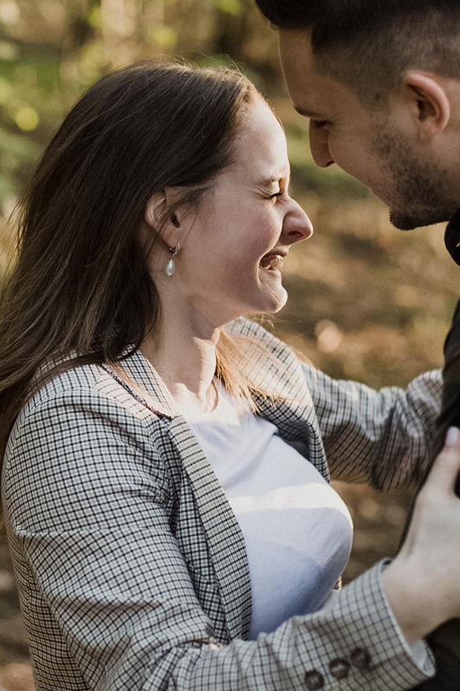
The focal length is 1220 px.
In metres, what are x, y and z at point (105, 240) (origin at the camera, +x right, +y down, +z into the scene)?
(-0.22, -0.19, 2.17)

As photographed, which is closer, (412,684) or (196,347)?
(412,684)

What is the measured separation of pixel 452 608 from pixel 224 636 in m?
0.42

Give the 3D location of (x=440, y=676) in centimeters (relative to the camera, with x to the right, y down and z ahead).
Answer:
(29, 45, 176)

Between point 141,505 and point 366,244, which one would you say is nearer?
point 141,505

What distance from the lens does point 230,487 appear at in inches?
82.5

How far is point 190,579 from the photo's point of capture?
1.93m

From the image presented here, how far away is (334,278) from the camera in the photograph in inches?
315

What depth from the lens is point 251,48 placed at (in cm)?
979

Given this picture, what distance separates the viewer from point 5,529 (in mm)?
2324

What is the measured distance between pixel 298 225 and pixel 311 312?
17.0 ft

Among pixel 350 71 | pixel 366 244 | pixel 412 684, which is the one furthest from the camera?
pixel 366 244

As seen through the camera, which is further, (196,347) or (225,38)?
(225,38)

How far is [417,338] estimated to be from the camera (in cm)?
727

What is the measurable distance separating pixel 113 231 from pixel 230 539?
57 cm

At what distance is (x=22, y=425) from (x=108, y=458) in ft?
0.56

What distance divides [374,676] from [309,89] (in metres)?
0.97

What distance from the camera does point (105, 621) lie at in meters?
1.85

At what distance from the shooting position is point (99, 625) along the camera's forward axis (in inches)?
73.2

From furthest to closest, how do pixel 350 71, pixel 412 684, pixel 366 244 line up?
1. pixel 366 244
2. pixel 350 71
3. pixel 412 684

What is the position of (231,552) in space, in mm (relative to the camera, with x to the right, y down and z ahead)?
(1, 322, 1980)

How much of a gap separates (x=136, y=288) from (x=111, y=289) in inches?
1.9

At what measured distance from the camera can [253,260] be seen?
2.16m
